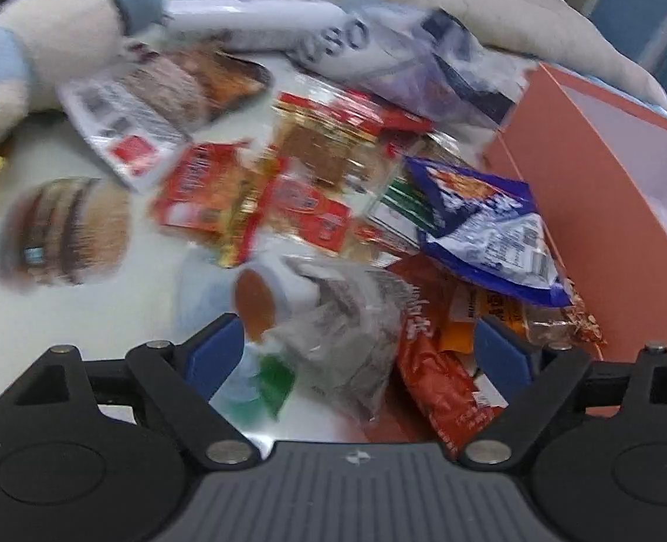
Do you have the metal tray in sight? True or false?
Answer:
False.
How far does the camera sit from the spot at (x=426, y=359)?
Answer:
~24.0 cm.
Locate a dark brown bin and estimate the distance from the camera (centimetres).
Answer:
I don't see the dark brown bin anywhere in the frame.
